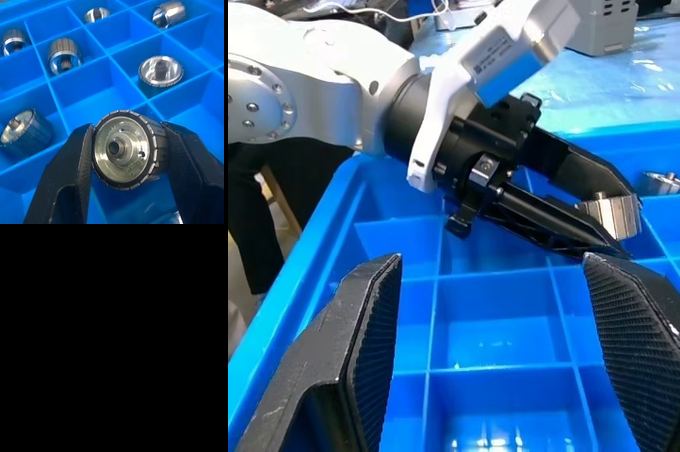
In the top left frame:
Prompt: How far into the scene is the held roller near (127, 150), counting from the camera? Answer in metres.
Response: It's 0.090 m away.

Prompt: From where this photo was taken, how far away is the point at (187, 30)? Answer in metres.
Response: Its depth is about 0.166 m.

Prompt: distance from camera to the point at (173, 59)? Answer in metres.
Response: The camera is 0.148 m from the point at (173, 59).

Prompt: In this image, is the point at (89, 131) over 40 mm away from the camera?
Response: yes

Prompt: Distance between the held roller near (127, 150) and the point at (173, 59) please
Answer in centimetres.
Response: Best guess: 9.4 cm.

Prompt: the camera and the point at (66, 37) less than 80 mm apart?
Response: no

